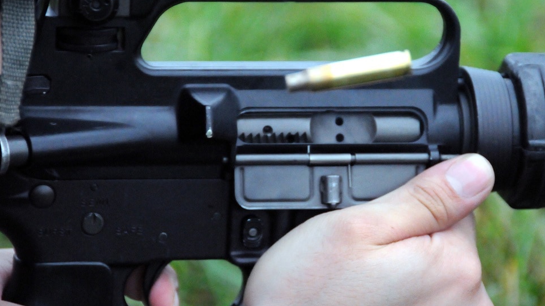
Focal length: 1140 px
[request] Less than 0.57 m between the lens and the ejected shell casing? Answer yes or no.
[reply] yes
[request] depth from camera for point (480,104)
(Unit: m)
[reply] 0.454 m
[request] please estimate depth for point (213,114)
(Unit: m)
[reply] 0.430 m
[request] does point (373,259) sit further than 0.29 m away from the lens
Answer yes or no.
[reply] yes
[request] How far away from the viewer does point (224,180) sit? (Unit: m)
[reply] 0.447 m
